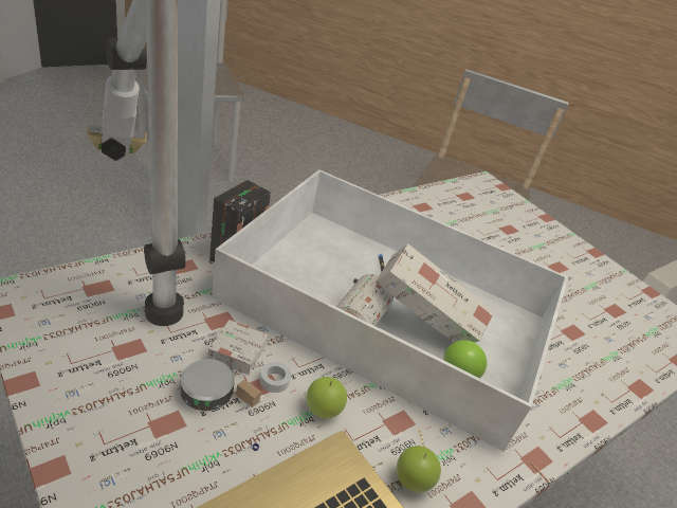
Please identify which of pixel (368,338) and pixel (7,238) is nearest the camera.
Pixel (368,338).

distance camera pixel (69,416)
86 cm.

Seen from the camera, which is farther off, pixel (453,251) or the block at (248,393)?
Pixel (453,251).

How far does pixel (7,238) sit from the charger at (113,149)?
139 cm.

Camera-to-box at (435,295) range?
106 cm.

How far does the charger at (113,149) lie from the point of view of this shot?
116 cm.

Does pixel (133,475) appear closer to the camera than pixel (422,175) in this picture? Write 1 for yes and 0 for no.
1

